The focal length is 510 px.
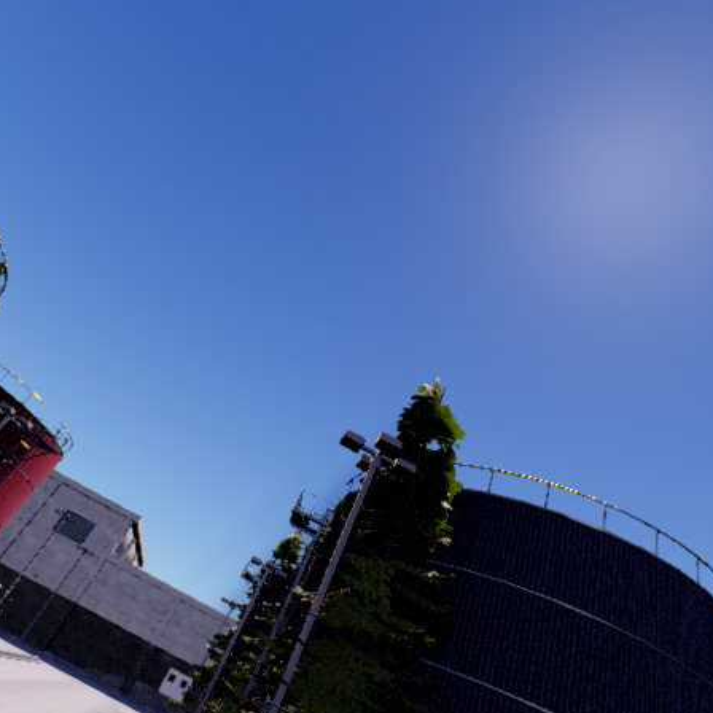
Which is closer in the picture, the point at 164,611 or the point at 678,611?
the point at 678,611

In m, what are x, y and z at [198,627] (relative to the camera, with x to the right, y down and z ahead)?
(-18.44, 31.55, 60.03)

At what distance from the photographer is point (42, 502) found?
6101 centimetres

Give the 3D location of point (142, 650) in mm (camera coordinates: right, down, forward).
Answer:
(-24994, 34233, 60205)

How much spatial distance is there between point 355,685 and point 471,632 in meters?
5.19

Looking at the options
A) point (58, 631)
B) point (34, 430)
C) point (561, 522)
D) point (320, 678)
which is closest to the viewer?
point (320, 678)

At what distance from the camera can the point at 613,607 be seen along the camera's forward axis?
17.1 metres

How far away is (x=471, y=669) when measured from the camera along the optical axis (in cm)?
1593

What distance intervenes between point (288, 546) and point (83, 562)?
89.1 feet

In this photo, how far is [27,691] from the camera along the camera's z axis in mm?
23982

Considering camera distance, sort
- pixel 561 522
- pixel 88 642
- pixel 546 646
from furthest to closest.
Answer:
pixel 88 642 > pixel 561 522 > pixel 546 646

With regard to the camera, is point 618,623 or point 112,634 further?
point 112,634

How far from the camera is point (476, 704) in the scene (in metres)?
15.3

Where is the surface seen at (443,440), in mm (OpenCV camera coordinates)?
(3137, 3015, 18562)

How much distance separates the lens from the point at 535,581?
17.4 meters

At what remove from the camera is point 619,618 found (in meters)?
16.9

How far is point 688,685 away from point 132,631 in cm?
5829

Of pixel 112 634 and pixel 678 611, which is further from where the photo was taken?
pixel 112 634

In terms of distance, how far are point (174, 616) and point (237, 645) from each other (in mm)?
26613

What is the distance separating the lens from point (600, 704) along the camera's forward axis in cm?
1536

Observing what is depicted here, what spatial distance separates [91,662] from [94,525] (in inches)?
581

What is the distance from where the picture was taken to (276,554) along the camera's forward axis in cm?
5060

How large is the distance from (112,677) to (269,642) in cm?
5578
